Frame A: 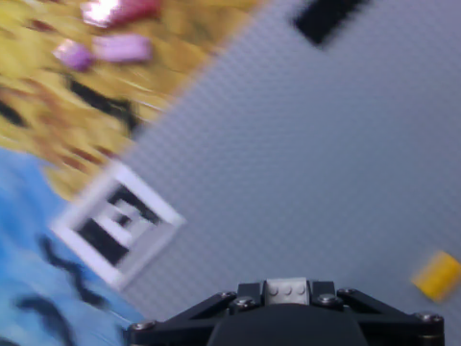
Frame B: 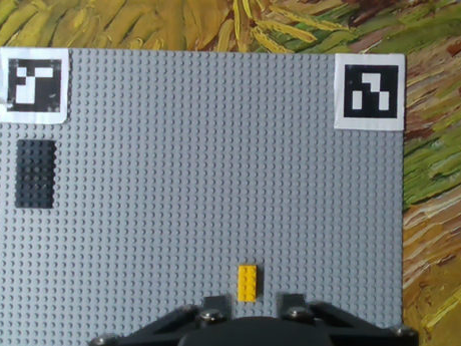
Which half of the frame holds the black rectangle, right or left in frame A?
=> left
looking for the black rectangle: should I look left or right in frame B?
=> left
